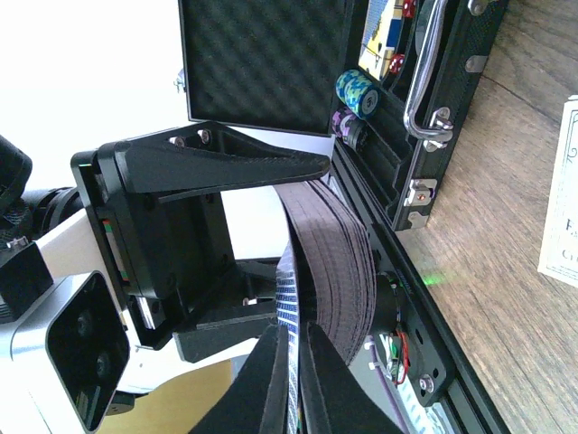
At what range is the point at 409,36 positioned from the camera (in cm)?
31.6

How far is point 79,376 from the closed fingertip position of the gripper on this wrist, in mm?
69

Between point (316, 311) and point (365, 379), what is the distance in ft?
1.490

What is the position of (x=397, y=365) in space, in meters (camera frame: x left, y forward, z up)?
(-0.114, 0.360, -0.153)

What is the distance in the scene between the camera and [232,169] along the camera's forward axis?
137 millimetres

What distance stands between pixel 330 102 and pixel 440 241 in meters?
0.250

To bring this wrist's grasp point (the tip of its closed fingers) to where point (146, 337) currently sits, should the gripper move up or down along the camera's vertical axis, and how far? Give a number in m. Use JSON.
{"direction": "down", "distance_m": 0.026}

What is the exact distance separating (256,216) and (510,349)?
0.478 meters

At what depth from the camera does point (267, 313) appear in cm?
16.0

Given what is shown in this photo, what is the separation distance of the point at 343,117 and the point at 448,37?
208mm

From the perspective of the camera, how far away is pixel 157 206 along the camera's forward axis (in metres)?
0.156

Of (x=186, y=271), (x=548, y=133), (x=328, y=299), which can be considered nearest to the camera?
(x=328, y=299)

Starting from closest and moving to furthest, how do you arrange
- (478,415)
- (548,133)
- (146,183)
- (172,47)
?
(146,183) < (548,133) < (478,415) < (172,47)

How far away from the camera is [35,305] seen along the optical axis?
0.109 m

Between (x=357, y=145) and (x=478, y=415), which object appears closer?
(x=478, y=415)

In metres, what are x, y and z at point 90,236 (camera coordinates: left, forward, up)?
(0.086, 0.154, -0.009)

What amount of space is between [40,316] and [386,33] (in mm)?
358

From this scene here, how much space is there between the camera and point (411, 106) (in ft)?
0.805

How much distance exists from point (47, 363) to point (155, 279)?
6.0 centimetres

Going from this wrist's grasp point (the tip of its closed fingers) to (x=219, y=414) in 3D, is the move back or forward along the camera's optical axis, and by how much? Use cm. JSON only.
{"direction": "back", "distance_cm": 4.1}

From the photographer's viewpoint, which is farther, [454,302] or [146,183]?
[454,302]

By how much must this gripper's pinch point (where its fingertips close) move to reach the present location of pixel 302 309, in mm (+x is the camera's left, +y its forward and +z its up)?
(-3, 9, 7)

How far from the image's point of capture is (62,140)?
0.543 meters

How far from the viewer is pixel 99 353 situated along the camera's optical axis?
0.121 metres

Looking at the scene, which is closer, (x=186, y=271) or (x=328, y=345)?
(x=328, y=345)

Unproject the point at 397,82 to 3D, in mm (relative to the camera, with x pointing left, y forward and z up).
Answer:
(-105, 332, 127)

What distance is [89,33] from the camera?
17.79 inches
